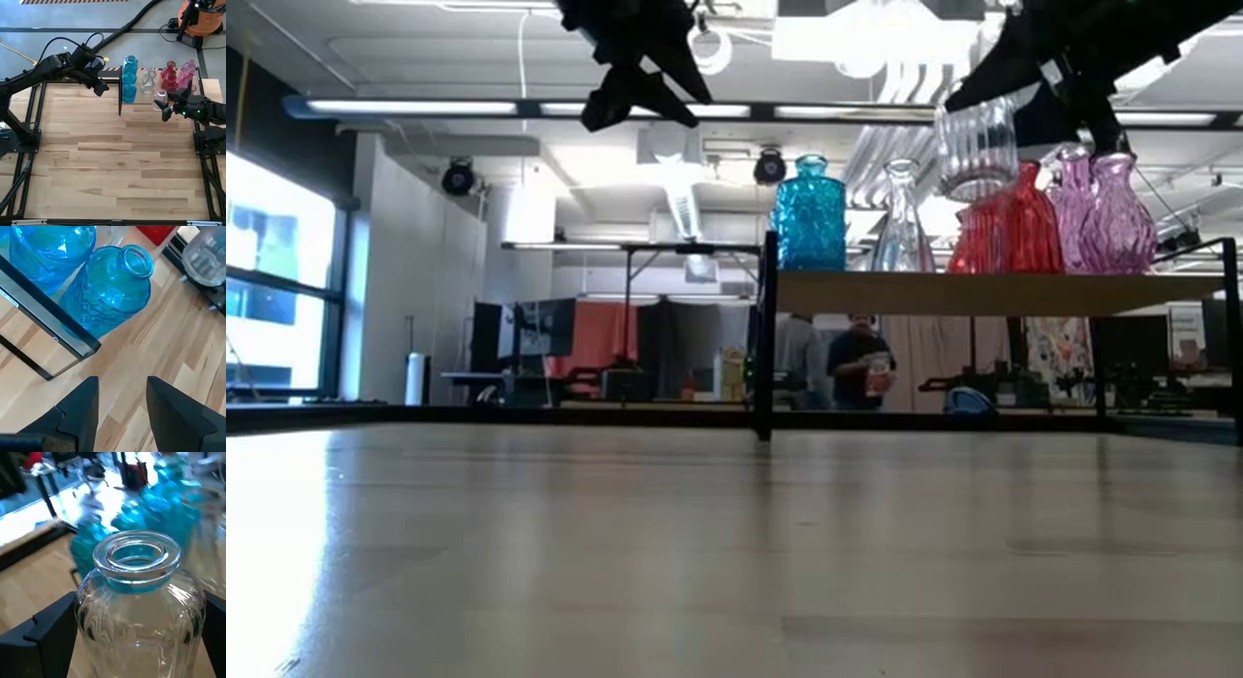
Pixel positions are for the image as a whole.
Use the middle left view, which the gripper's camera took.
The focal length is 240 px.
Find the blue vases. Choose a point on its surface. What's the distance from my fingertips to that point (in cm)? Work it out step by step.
Where the fingertips would meet: at (126, 387), depth ≈ 11.0 cm
Blue vases: at (113, 288), depth ≈ 18.5 cm
Forward = object depth − fingertip depth = 18.5 − 11.0 = 7.5 cm
Right of the fingertips ≈ -0.2 cm
Down from the fingertips ≈ -6.3 cm
Distance = √(forward² + right² + down²) = √(7.5² + (-0.2)² + (-6.3)²) = 9.8 cm
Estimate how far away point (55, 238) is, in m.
0.183
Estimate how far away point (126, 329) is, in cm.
47.4
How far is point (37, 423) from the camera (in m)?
0.064
